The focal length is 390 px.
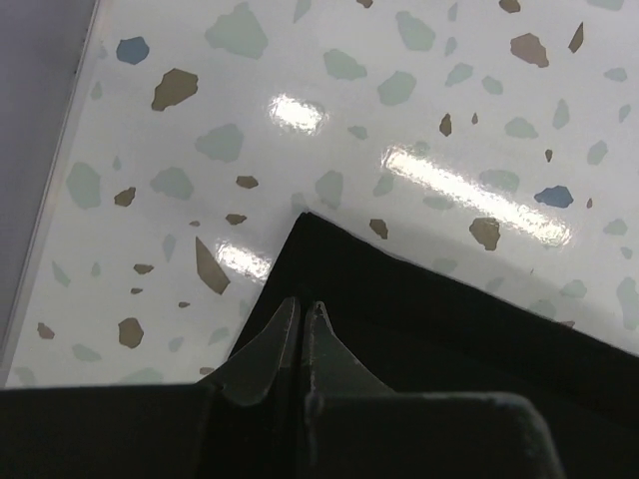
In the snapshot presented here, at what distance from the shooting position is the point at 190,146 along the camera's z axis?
192 mm

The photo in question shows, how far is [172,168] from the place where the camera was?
195 mm

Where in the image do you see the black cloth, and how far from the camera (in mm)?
[449, 330], 215 mm

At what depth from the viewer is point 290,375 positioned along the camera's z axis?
3.20 inches

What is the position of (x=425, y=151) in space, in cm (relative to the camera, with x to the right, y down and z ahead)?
(4.9, -4.5, 19.2)

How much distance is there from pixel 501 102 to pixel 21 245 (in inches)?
10.13

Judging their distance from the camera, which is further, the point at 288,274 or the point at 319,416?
the point at 288,274

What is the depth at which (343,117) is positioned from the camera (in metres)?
0.189

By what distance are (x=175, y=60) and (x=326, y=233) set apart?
0.110m

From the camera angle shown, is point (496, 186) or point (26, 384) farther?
point (26, 384)

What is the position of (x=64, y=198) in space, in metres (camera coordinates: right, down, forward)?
(-0.135, -0.023, 0.199)

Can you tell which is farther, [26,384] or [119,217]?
[26,384]

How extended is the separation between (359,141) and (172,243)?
11.1 cm

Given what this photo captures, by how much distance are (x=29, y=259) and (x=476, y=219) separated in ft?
0.783

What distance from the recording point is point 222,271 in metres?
0.208

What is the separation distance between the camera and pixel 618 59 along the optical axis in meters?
0.181

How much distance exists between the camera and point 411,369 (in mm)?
221

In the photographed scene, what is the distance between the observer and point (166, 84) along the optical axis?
0.609 ft
